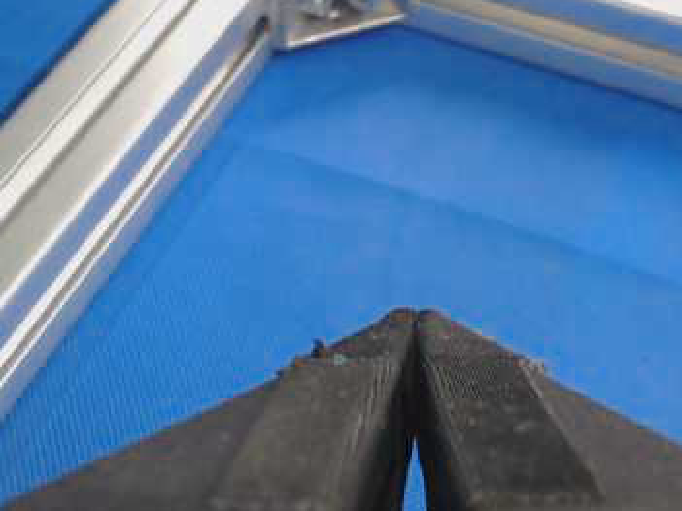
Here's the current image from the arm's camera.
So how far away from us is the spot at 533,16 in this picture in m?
Around 0.331m.
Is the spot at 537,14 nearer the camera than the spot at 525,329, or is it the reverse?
Closer: the spot at 525,329
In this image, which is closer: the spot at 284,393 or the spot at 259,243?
The spot at 284,393.
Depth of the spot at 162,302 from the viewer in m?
Approximately 0.275m.
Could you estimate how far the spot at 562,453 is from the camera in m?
0.086m.
